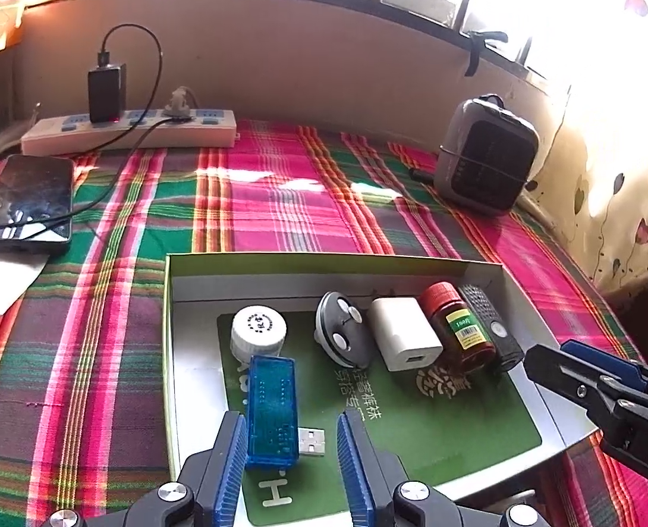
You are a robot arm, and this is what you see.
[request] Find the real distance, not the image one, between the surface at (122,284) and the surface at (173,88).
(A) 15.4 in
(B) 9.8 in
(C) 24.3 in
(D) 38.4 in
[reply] A
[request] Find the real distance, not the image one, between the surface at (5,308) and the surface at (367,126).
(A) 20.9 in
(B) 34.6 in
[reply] A
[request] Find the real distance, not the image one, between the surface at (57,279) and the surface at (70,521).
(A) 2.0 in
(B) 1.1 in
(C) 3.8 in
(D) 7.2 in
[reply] D
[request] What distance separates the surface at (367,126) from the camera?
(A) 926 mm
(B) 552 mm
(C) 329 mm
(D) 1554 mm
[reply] B
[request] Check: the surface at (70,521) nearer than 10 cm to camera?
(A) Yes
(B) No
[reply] A
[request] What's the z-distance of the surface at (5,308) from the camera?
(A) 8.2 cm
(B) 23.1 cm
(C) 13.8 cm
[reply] C
